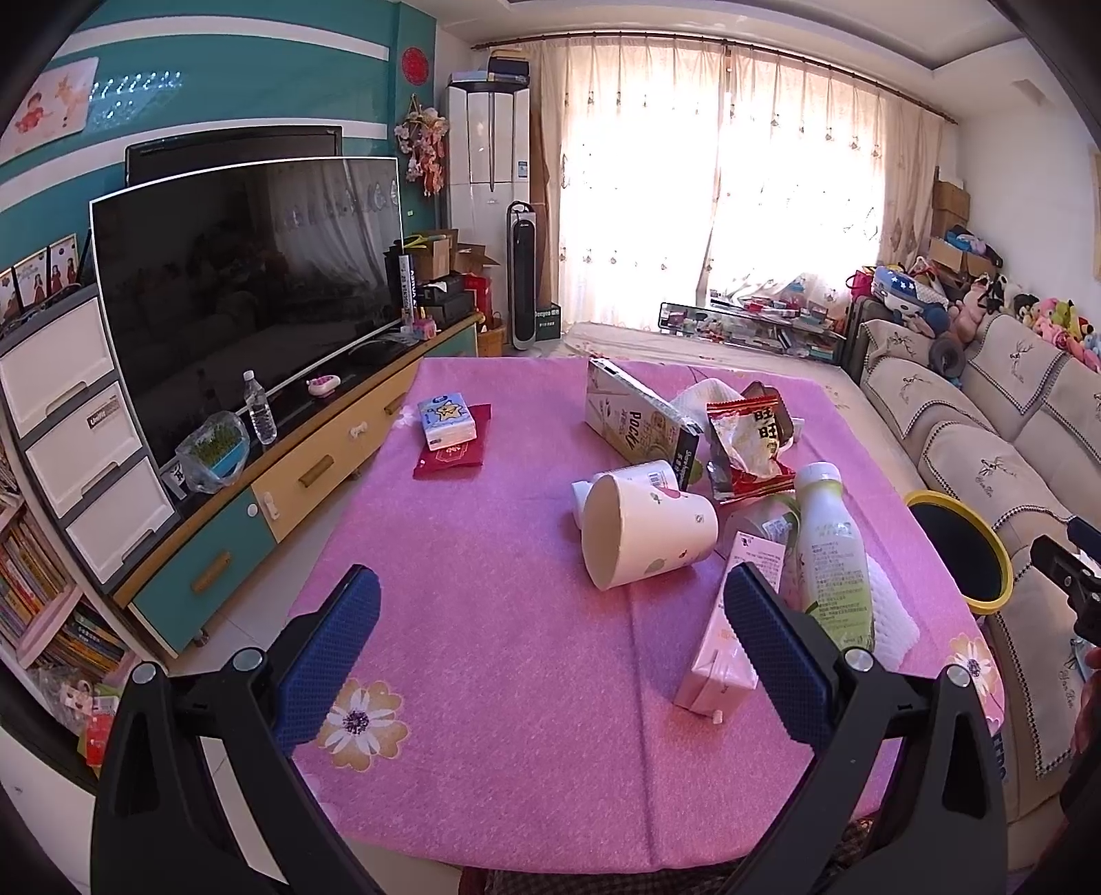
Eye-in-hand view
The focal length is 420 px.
Query: longest dimension the paper cup @ x=640, y=529
[inches]
Result: 4.2
Query: Report the depth value at the red packet @ x=464, y=455. [inches]
Result: 17.9
Query: How far does the paper cup @ x=640, y=529 lie from the point of view of this shot? [inches]
Result: 11.5
Query: How far does the red packet @ x=464, y=455 sit from the paper cup @ x=640, y=529? [inches]
Result: 9.1
